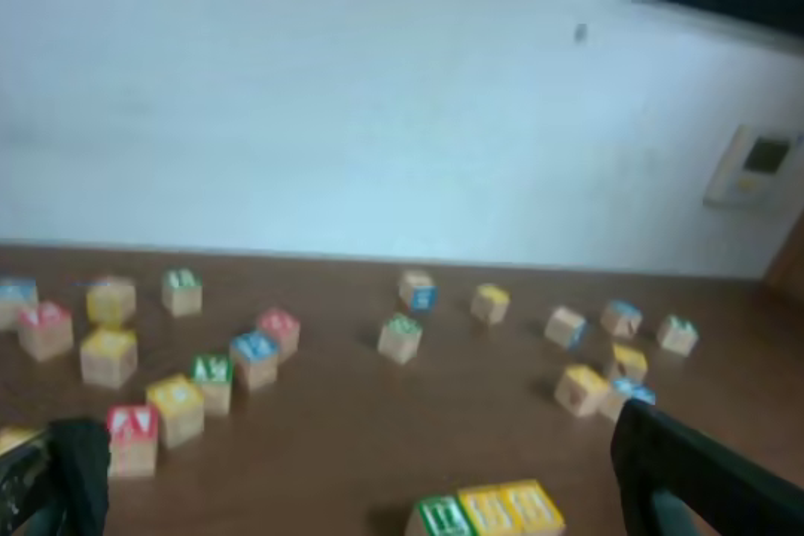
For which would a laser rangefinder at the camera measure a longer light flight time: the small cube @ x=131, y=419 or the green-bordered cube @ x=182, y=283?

The green-bordered cube

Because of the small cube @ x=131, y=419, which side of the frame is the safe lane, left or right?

Right

